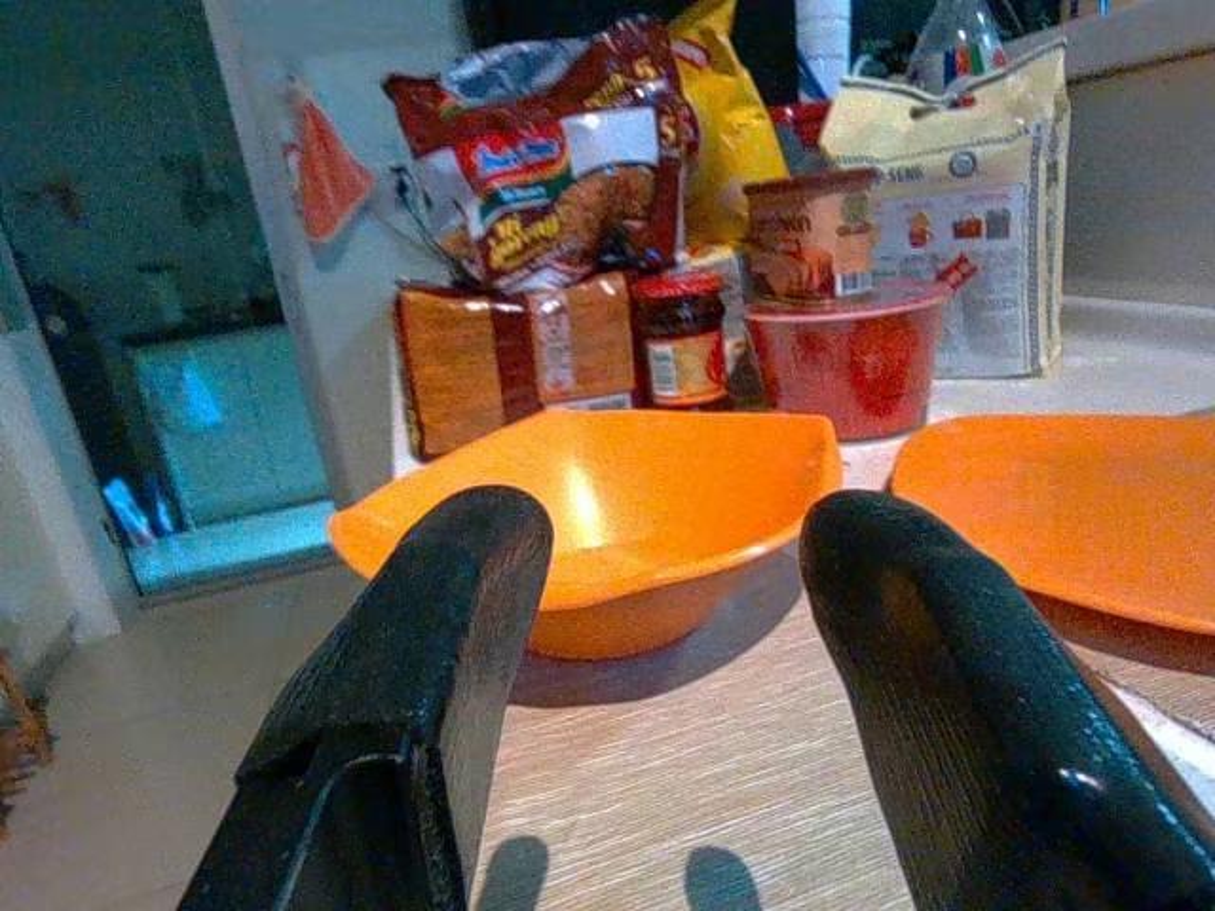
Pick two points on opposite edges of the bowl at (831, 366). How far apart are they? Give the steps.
Actual span ≈ 10.4 cm
Edge pixels: (762, 374), (933, 355)
Span in the image = √((933 − 762)² + (374 − 355)²) = 172 px
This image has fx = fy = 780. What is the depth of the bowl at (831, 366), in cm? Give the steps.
Depth = focal length × actual span ÷ span in the image = 780 × 10.4 ÷ 172 = 47.2 cm
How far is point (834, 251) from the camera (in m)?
0.476
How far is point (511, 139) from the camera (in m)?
0.511
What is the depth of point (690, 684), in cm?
26.7
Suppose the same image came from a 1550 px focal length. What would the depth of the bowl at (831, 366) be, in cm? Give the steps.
Depth = focal length × actual span ÷ span in the image = 1550 × 10.4 ÷ 172 = 93.7 cm
